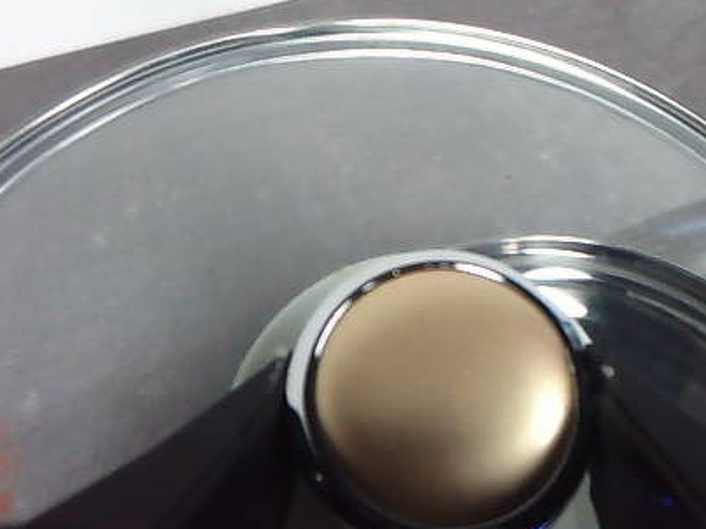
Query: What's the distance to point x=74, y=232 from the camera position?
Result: 19.8 centimetres
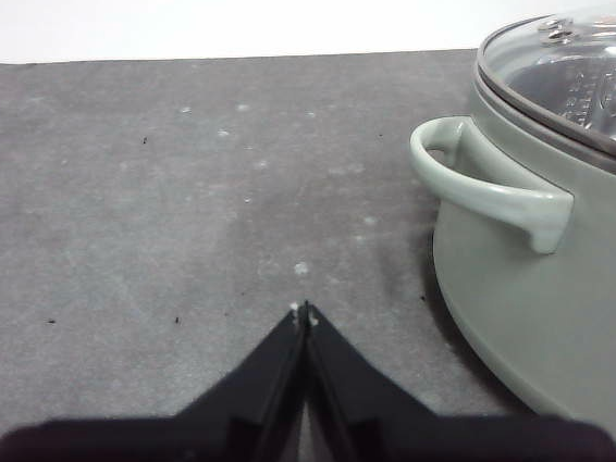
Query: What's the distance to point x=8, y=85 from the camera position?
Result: 62.6 centimetres
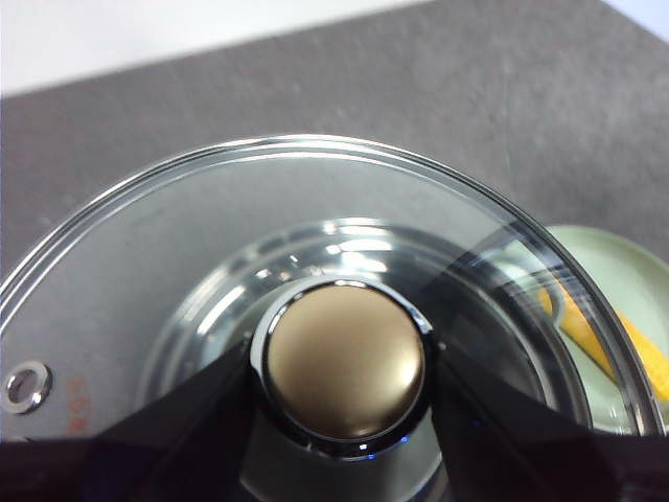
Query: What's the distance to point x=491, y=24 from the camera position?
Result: 77.0 centimetres
